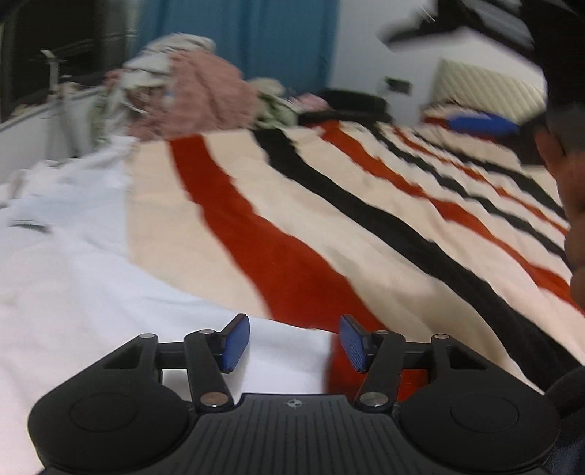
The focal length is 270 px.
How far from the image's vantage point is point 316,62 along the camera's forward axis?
1.703 m

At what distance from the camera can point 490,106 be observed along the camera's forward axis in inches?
36.36

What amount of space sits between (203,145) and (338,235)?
1.334ft

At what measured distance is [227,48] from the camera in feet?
4.294

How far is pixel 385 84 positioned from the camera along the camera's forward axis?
1.468 metres

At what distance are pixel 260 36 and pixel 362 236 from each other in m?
1.766

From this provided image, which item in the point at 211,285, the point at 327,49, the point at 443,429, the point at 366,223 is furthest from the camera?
the point at 327,49

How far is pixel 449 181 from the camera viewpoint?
614mm

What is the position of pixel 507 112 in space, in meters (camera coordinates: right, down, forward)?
(0.999, -0.679, 0.865)

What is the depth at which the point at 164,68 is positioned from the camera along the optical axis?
86.2cm

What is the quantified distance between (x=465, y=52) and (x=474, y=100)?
1.097 ft

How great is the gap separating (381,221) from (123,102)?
1.147 meters

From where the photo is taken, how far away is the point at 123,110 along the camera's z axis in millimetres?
886

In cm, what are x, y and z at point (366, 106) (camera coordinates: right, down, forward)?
(45.2, -97.2, 154.1)

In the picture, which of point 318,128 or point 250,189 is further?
point 318,128

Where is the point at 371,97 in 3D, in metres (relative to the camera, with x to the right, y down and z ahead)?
(0.489, -1.030, 1.516)

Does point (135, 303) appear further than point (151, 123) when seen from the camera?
No

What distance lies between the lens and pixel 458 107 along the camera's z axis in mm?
1001

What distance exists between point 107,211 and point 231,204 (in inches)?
7.29

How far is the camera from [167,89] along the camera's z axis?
0.922 meters

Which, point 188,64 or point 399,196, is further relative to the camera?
point 188,64

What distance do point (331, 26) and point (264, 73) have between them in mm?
715

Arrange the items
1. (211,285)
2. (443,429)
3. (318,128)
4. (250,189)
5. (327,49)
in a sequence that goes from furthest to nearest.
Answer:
1. (327,49)
2. (318,128)
3. (250,189)
4. (211,285)
5. (443,429)
